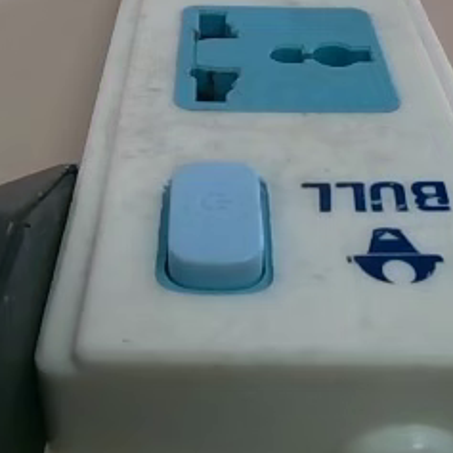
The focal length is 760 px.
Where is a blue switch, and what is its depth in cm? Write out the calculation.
Pixel: (216, 215)
Opposite edges: (163, 226), (266, 226)
Size in pixels = 266 - 163 = 103 px
Actual size ≈ 1.1 cm
Distance = focal length × actual size / size in pixels = 760 × 1.1 / 103 = 8.1 cm
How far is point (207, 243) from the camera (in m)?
0.081
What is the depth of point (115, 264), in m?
0.082
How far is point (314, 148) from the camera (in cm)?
10.0
